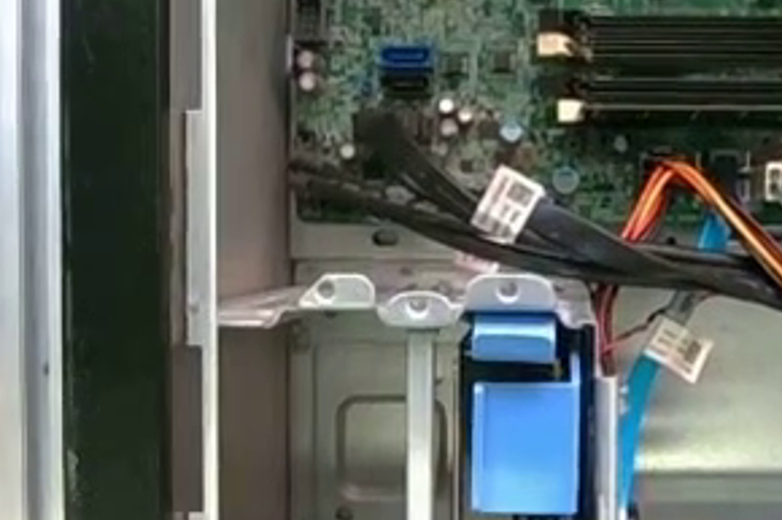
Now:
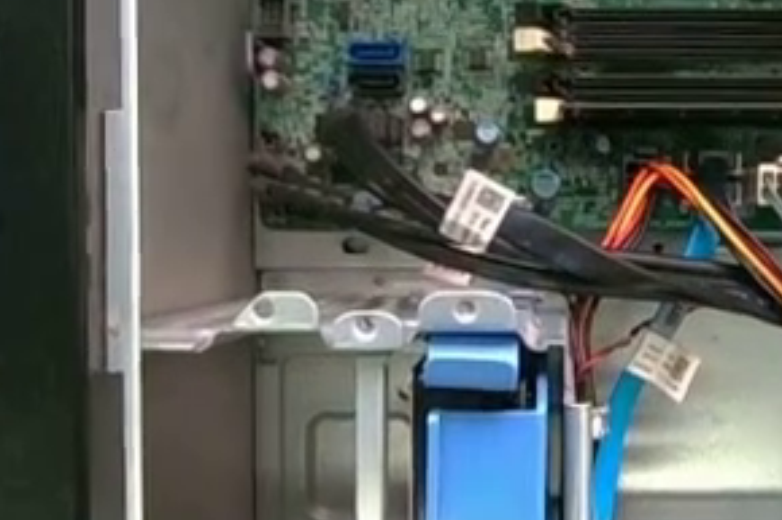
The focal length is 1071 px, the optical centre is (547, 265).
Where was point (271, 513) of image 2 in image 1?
[303, 492]
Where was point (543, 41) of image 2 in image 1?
[564, 46]
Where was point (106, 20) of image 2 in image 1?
[189, 28]
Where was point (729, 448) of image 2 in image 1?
[737, 429]
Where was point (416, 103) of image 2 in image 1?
[444, 104]
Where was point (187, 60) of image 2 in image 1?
[237, 63]
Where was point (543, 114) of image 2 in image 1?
[565, 114]
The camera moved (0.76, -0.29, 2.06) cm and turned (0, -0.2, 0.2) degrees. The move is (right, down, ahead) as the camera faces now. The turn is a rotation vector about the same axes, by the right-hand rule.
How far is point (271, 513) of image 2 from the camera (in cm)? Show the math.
Match in image 1: (303, 492)
Lens distortion: small
Without the rotation = (303, 492) rotated by (0, 0.2, -0.2) degrees = (308, 493)
Shift in x = 308 − 271 = 37 px
Pixels from centre = 308 − 547 = -239 px
Depth = (focal length × move right − pixels from centre × move ahead) / shift = (1071 × 0.76 − (-239) × 2.06) / 37 = (813.96 − (-492.34)) / 37 = 1306.3 / 37 = 35.3 cm
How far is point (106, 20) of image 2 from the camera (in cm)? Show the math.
Match in image 1: (189, 28)
Lens distortion: small
Without the rotation = (189, 28) rotated by (0, 0.2, -0.2) degrees = (192, 30)
Shift in x = 192 − 106 = 86 px
Pixels from centre = 192 − 547 = -355 px
Depth = (focal length × move right − pixels from centre × move ahead) / shift = (1071 × 0.76 − (-355) × 2.06) / 86 = (813.96 − (-731.3)) / 86 = 1545.26 / 86 = 18.0 cm
